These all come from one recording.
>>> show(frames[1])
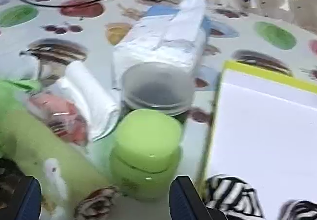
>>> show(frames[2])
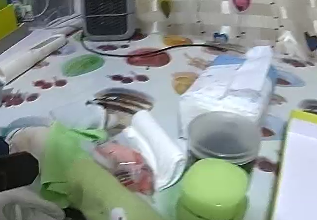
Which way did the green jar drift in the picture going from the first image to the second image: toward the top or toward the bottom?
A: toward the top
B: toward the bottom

B

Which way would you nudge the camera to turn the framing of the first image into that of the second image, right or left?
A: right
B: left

B

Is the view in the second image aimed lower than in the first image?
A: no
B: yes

A

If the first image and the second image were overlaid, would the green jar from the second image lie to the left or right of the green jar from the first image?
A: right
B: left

A

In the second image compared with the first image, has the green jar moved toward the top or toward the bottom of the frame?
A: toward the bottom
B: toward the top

A

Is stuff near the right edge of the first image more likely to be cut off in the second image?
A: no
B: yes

B

